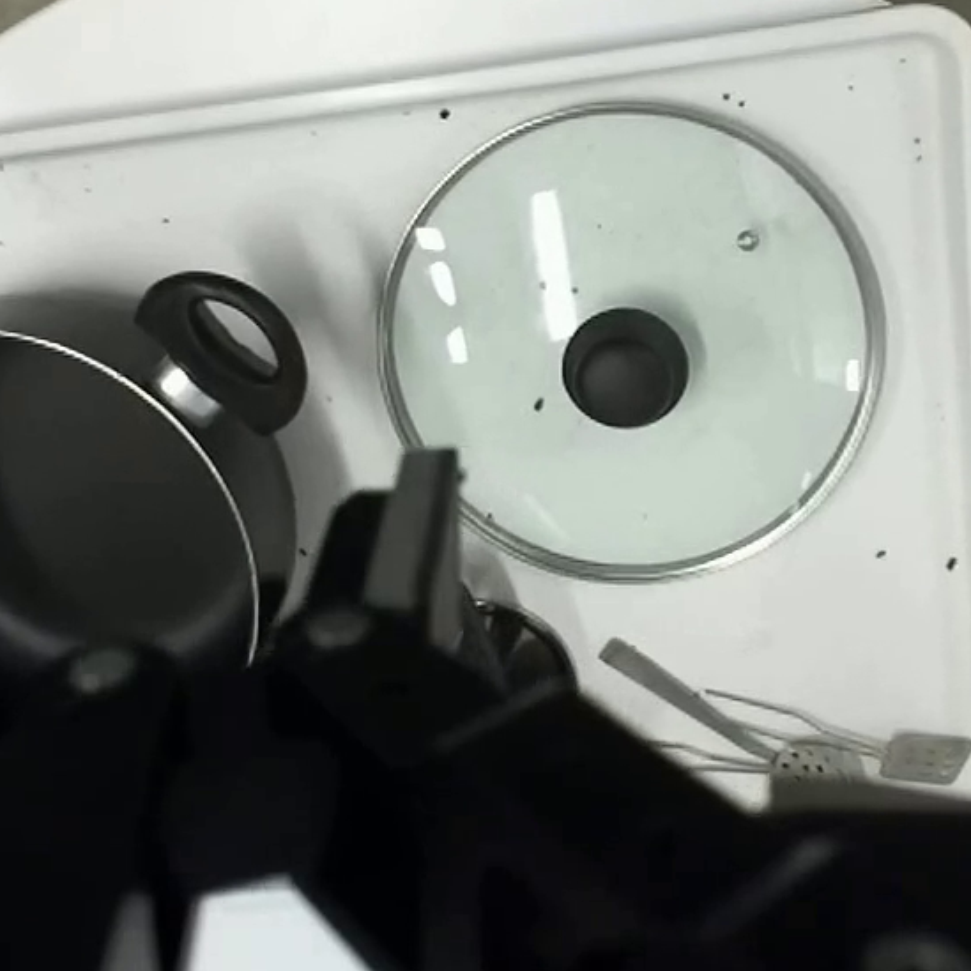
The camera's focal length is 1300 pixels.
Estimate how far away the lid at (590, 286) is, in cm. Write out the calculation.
Real size ≈ 24.1 cm
Endpoints: (483, 150), (783, 529)
Size in the image = √((783 - 483)² + (529 - 150)²) = 483 px
Depth = focal length · real size / size in the image = 1300 · 24.1 / 483 = 64.9 cm
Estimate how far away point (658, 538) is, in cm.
66.8
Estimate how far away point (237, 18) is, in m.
0.62
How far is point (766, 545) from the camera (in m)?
0.66
